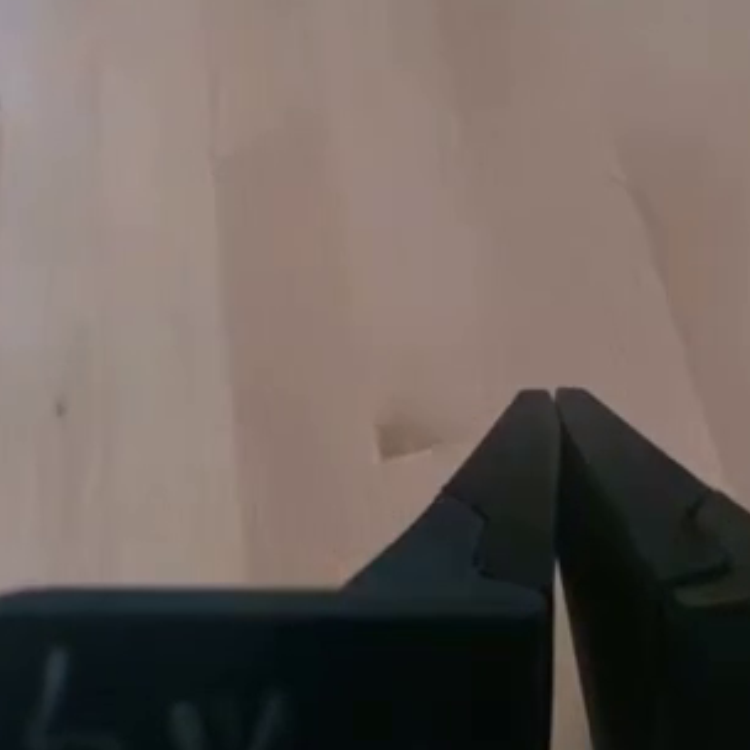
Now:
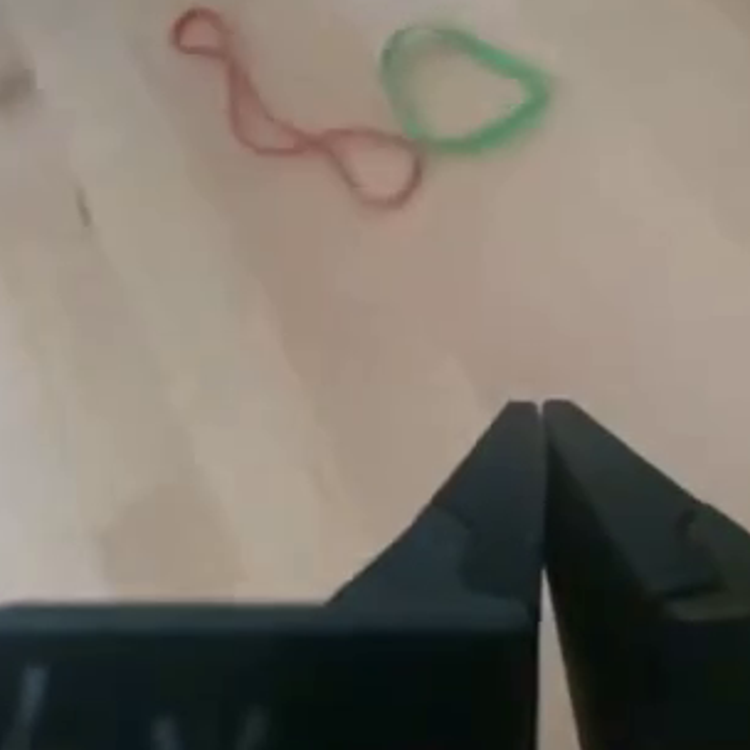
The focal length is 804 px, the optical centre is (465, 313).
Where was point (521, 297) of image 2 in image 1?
[679, 54]
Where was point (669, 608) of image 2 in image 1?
on the gripper
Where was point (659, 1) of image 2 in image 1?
out of view
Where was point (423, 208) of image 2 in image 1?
out of view
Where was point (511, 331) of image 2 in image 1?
[659, 80]
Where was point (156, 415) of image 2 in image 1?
[298, 67]
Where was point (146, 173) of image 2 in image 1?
out of view
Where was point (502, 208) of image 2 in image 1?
out of view
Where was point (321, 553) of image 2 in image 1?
[418, 216]
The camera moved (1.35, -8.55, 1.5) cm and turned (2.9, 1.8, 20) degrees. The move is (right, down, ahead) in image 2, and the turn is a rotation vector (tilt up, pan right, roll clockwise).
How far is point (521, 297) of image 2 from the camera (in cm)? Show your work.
Match in image 1: (679, 54)
Lens distortion: small
Without the rotation = (679, 54) rotated by (-2.9, -1.8, -20) degrees = (557, 47)
Disparity in y = 47 - 297 = -250 px
Pixels from centre = 47 - 313 = -266 px
Depth = (focal length * move down - pixels from centre * move ahead) / disparity = (804 * (-8.55) - (-266) * 1.5) / (-250) = (-6874.2 - (-399)) / (-250) = -6475.2 / (-250) = 25.9 cm
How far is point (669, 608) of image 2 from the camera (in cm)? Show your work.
Match in image 1: it moves with the camera, so can't triangulate
Depth by eye ≈ 6.1 cm
